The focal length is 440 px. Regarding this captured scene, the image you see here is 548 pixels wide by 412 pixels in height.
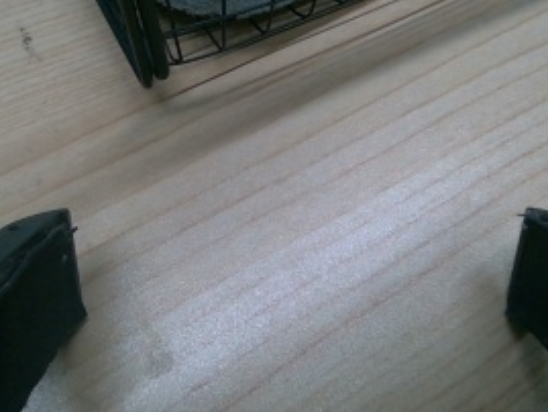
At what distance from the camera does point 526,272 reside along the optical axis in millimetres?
84

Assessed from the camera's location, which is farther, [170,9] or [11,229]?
[170,9]

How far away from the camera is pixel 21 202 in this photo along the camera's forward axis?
4.16 inches

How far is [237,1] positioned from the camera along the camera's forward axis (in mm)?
123

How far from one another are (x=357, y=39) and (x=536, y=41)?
54 mm

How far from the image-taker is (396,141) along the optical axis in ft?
0.389

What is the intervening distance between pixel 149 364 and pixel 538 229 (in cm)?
7.9

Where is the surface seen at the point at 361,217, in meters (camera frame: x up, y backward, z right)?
(-0.003, -0.109, 0.021)

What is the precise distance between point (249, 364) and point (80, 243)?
0.158ft

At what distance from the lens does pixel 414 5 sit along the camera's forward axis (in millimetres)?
141

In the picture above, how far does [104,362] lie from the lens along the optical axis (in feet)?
0.300

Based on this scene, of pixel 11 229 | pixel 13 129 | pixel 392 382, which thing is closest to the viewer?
pixel 11 229

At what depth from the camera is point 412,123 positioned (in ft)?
0.398

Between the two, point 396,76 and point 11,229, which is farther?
point 396,76

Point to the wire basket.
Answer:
[141,17]

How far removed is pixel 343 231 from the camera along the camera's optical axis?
0.107 meters

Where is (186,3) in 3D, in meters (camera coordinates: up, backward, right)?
(0.055, -0.119, -0.024)

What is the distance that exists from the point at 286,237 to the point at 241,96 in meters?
0.043
